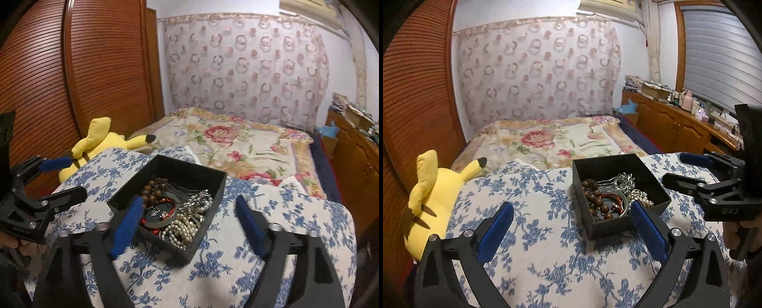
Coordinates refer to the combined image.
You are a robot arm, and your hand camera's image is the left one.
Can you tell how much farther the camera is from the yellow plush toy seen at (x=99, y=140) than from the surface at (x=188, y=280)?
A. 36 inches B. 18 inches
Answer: B
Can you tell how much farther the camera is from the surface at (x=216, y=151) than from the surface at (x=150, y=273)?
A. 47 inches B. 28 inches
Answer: B
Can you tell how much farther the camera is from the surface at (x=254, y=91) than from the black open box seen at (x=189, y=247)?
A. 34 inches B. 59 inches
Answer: B
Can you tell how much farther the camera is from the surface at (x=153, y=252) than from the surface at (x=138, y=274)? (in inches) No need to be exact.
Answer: 1 inch
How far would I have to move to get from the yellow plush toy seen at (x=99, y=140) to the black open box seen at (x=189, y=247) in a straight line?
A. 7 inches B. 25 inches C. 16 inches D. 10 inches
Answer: B
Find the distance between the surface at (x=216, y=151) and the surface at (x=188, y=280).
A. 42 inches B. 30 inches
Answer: B
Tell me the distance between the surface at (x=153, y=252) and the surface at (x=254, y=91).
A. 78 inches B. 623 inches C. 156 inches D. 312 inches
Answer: A
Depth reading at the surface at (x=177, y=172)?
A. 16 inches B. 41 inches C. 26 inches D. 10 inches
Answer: D
